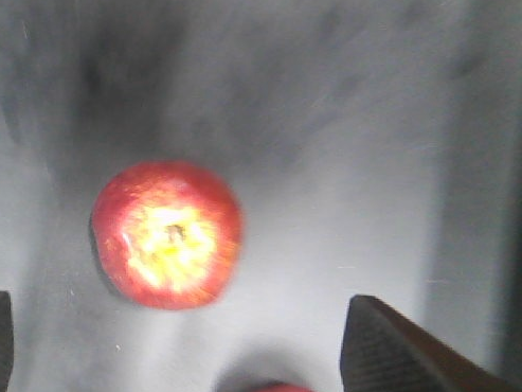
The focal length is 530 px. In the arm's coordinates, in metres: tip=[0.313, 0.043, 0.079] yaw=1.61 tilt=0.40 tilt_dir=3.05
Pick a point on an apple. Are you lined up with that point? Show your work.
Apple: at (167, 234)
Where the gripper would land: (168, 276)
Gap right in the image ≈ 0.000 m
Gap up in the image ≈ 0.018 m
Image right, in the arm's axes = (cos(yaw), sin(yaw)) = (cos(1.61), sin(1.61)) = (-0.039, 0.999)
Image up, in the arm's axes = (-sin(yaw), cos(yaw)) = (-0.999, -0.039)
Move = gap right × image right + gap up × image up = 0.000 × (-0.039, 0.999) + 0.018 × (-0.999, -0.039) = (-0.018, -0.001) m
Goal = tip + move = (0.313, 0.043) + (-0.018, -0.001) = (0.295, 0.042) m
Distance to move = √((-0.018)² + (-0.001)²) = 0.018 m
Lined up (within 0.02 m)? 0.018 < 0.02, so yes
